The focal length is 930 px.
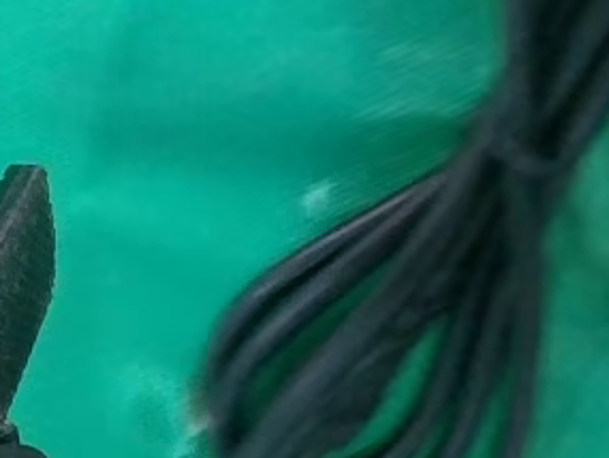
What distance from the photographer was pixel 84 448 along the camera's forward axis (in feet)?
0.729

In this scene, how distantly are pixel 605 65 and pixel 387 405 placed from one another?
8.1 cm

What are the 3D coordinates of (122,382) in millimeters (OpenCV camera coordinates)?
(-41, 34, 213)

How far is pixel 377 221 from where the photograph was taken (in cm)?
17.7

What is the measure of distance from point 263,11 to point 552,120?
57 millimetres

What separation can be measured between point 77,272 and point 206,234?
0.111 ft

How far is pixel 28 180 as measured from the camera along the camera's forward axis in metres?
0.149

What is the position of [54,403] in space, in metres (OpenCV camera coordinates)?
(-0.058, 0.040, 0.221)

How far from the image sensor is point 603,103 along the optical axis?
15.5 cm

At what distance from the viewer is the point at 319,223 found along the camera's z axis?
185 millimetres

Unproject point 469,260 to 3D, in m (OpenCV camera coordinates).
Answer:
(0.030, 0.005, 0.174)

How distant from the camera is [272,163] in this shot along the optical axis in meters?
0.184

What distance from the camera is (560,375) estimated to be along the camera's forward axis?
17.8 centimetres

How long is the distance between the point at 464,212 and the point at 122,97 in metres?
0.074

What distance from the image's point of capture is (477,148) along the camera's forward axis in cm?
16.6

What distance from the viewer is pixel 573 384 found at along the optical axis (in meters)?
0.177

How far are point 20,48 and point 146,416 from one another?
8.6 centimetres

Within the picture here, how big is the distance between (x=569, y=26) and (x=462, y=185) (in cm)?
3.3
